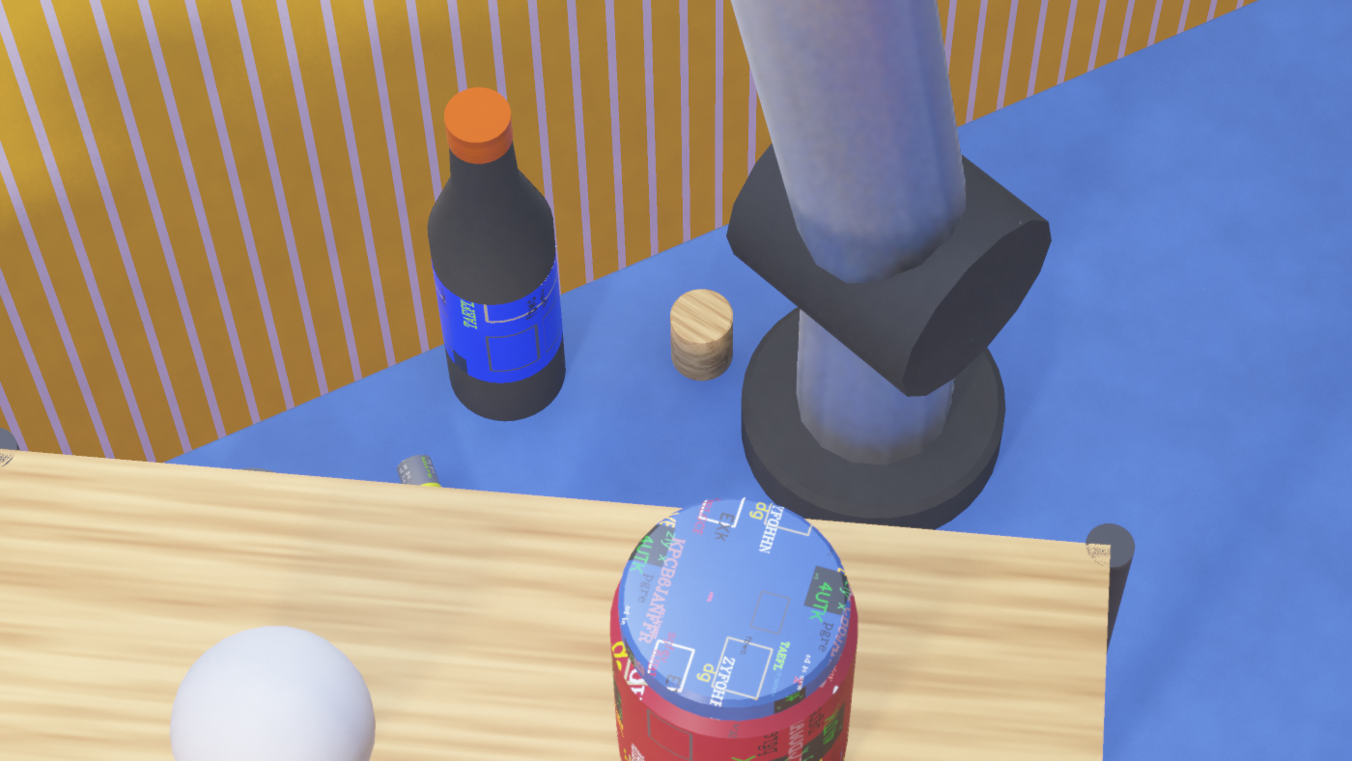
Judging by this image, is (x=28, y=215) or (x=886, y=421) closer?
(x=886, y=421)

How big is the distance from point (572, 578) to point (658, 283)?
1.491ft

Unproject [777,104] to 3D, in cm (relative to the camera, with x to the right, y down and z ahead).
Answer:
(4.0, -10.9, 120.4)

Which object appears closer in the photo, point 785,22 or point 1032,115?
point 785,22

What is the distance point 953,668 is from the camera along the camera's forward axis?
1.142 m

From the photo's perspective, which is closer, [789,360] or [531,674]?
[531,674]

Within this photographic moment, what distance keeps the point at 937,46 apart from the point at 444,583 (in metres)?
0.283

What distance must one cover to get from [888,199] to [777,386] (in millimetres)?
274

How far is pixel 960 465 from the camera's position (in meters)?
1.503

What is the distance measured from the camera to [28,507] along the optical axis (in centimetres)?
117.9

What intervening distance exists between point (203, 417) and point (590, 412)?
2.394 feet

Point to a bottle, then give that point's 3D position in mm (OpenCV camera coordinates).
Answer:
(494, 267), at (-85, -53, 1433)

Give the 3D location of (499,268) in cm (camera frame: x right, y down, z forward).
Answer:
(-8.3, -5.2, 143.4)

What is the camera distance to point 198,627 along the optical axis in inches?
45.40

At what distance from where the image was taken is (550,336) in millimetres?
1511

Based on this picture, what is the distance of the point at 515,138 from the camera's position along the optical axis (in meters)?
2.115

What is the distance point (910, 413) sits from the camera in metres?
1.465

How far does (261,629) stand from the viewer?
1.088 meters
